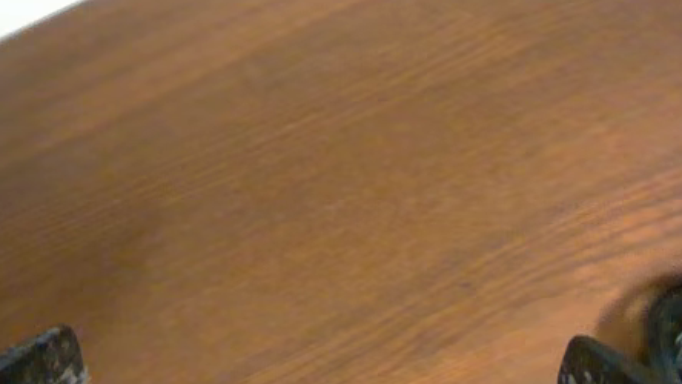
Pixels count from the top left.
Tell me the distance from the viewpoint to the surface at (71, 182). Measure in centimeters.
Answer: Around 41.0 cm
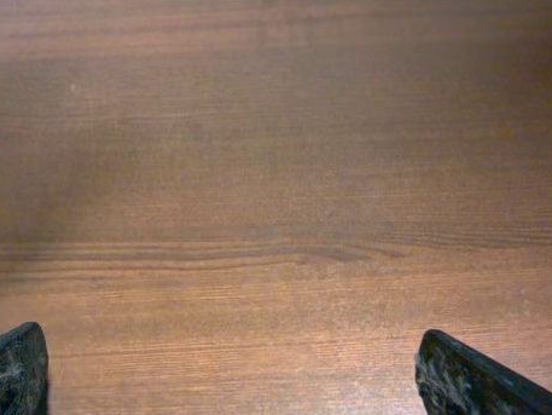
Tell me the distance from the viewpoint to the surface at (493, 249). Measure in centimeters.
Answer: Around 41.6 cm
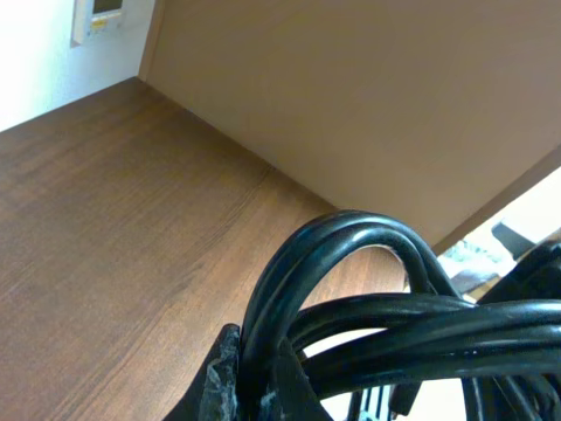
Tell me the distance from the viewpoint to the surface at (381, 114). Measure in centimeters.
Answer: Around 80.1 cm
